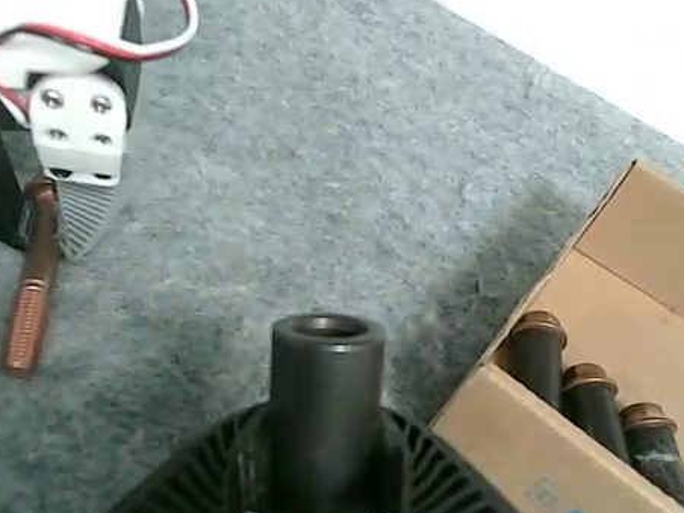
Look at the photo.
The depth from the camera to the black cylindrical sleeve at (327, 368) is 0.109 metres.
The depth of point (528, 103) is 0.372 metres.
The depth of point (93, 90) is 0.155 metres.
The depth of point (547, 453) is 0.172 metres.
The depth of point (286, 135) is 0.295 metres.
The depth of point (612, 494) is 0.166 metres.
